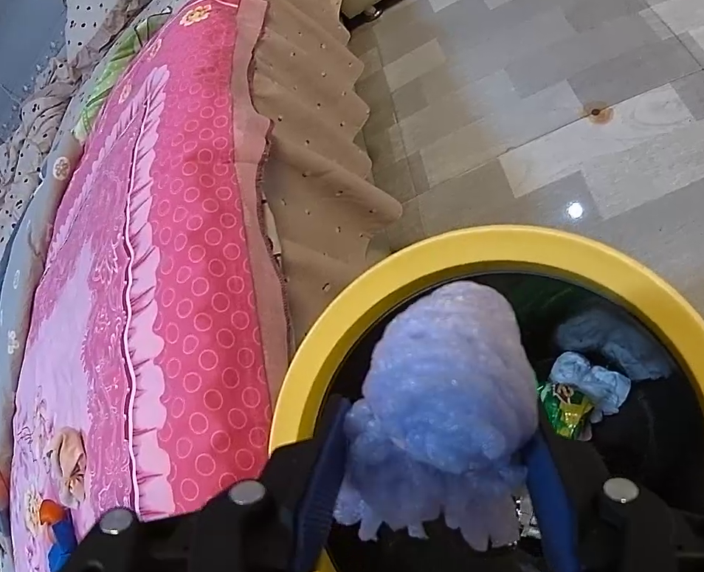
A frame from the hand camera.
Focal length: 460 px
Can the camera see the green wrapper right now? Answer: Yes
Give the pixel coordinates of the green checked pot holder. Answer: I'd need a view that shows the green checked pot holder, and this one doesn't.
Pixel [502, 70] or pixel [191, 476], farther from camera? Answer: Pixel [502, 70]
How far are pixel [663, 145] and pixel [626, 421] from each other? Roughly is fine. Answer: About 0.49 m
